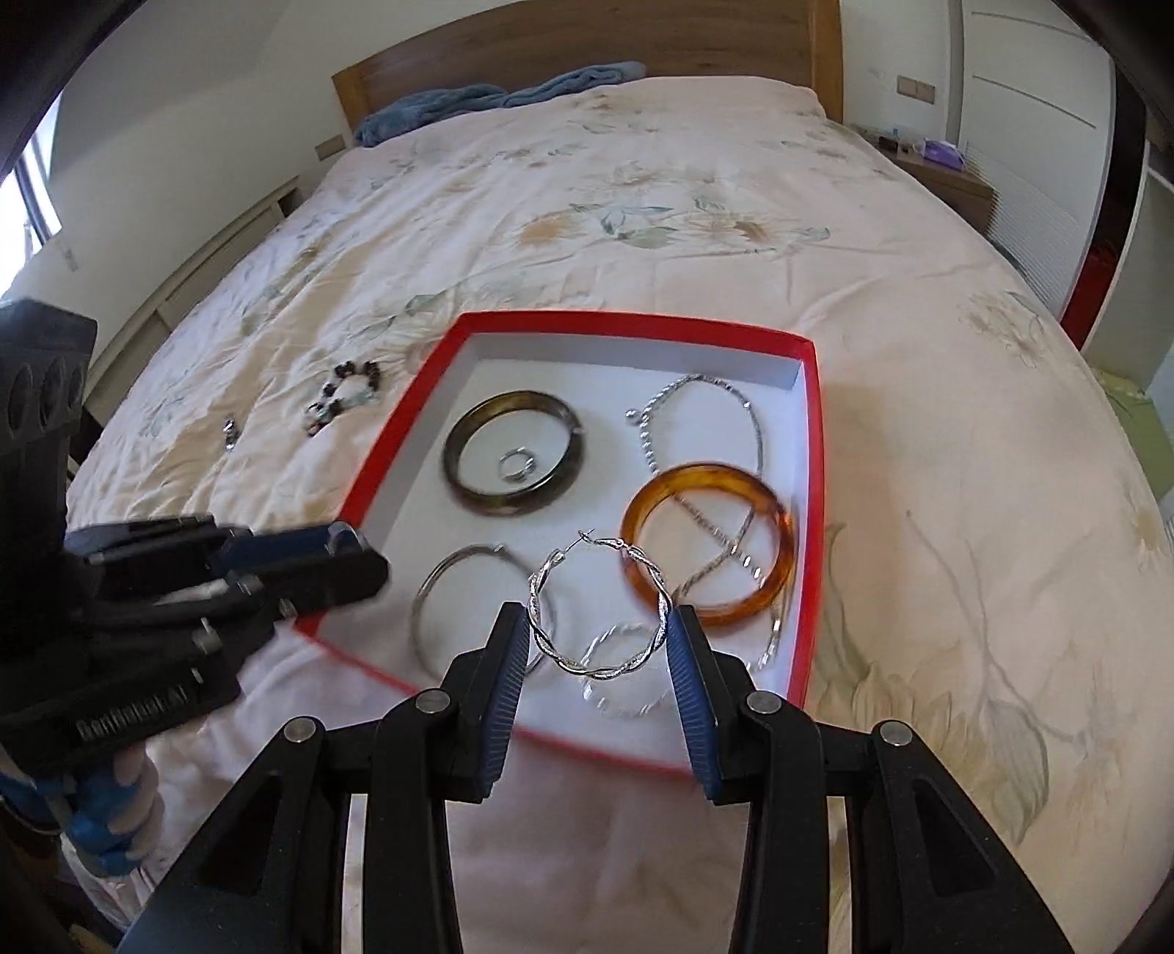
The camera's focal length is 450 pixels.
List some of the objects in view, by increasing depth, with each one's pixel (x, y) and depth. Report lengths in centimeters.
1. amber bangle: [728, 480], 20.4 cm
2. silver chain necklace: [643, 419], 23.7 cm
3. red and white box: [603, 365], 25.9 cm

